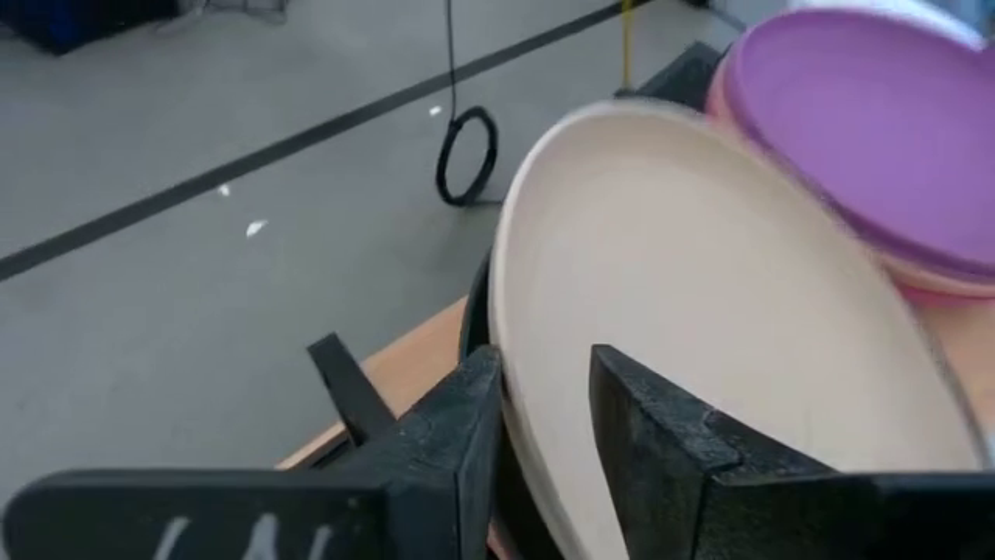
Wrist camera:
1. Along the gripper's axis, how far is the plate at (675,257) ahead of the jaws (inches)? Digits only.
3.5
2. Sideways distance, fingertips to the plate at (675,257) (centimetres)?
right: 5.6
